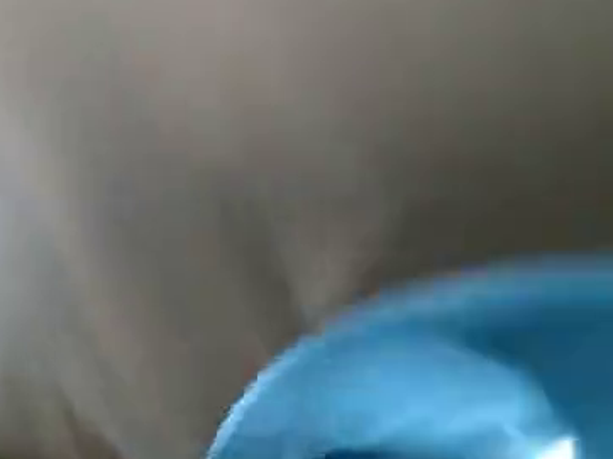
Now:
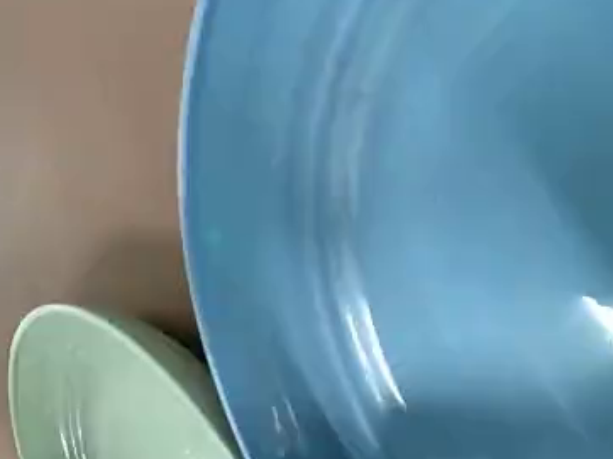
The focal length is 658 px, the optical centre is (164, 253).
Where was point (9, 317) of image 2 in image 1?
out of view
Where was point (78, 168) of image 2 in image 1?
out of view
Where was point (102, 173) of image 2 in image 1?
out of view
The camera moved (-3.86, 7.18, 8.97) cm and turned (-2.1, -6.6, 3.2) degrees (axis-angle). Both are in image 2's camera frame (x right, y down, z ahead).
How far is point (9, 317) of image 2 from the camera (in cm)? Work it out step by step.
Same point in image 1: out of view, so can't triangulate
Depth by eye ≈ 34.8 cm
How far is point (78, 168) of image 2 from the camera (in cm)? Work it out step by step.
Same point in image 1: out of view, so can't triangulate
Depth by eye ≈ 23.8 cm
